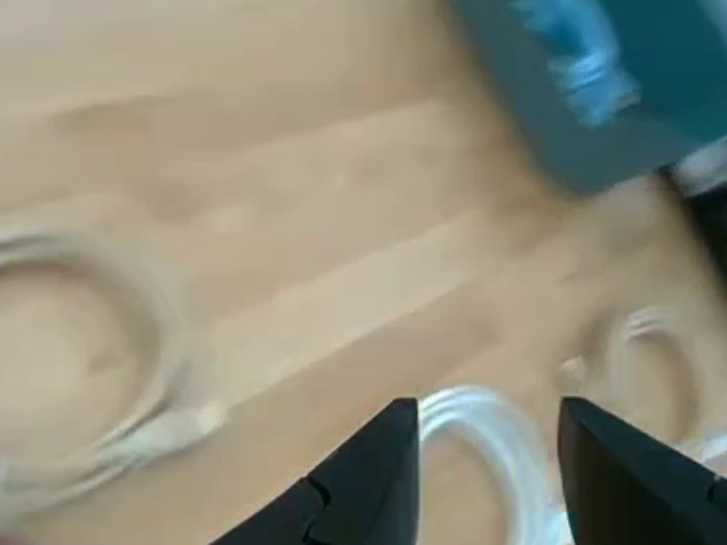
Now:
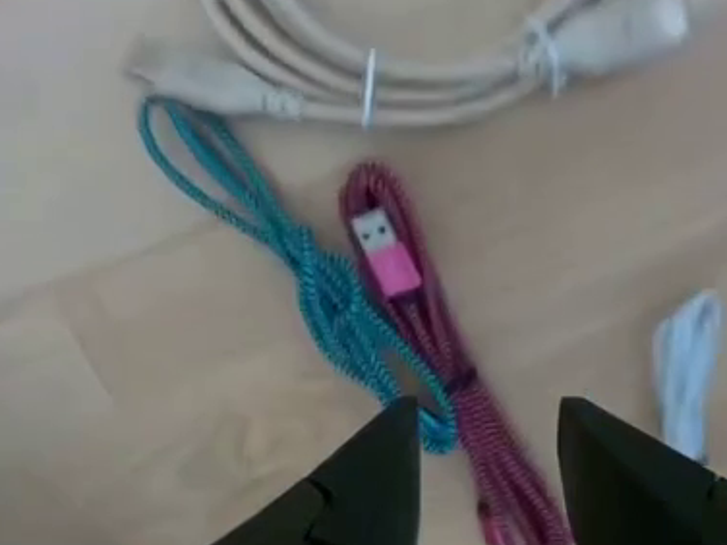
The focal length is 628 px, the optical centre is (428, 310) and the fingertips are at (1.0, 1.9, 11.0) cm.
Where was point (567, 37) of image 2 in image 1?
[146, 433]
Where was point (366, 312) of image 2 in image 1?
out of view
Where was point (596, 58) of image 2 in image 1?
[168, 445]
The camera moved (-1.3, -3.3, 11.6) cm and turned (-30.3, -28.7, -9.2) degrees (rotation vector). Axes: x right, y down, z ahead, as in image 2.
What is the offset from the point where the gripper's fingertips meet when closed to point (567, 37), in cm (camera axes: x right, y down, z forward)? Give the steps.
In image 1: (146, 433)
Lens distortion: small
With the camera's turn undone = (146, 433) rotated by (30.3, 28.7, 9.2) degrees = (490, 69)
Parallax in x = 490 − 567 = -77 px
Pixels from centre = 490 − 428 = 62 px
Depth = (focal length × move right − pixels from centre × move ahead) ÷ parallax = (628 × (-1.3) − 62 × 11.6) ÷ (-77) = (-816.4 − 719.2) ÷ (-77) = -1535.6 ÷ (-77) = 19.9 cm
Right of the camera = (x − centre x) × depth ÷ focal length = (567 − 428) × 19.9 ÷ 628 = 4.4 cm
Down from the camera = (y − centre y) × depth ÷ focal length = (37 − 310) × 19.9 ÷ 628 = -8.7 cm
Offset = (right, down, depth) − fingertips = (4.4, -8.7, 19.9) − (1.0, 1.9, 11.0) = (3.4, -10.6, 8.9) cm
Between the fingers? no
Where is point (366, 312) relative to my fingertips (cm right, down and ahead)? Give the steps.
In image 1: out of view, so can't triangulate
Estimated depth ≈ 20.9 cm
Right of the camera = (x − centre x) × depth ÷ focal length = (366 − 428) × 20.9 ÷ 628 = -2.1 cm
Down from the camera = (y − centre y) × depth ÷ focal length = (312 − 310) × 20.9 ÷ 628 = 0.1 cm
Offset = (right, down, depth) − fingertips = (-2.1, 0.1, 20.9) − (1.0, 1.9, 11.0) = (-3.1, -1.8, 9.9) cm
Between the fingers? no
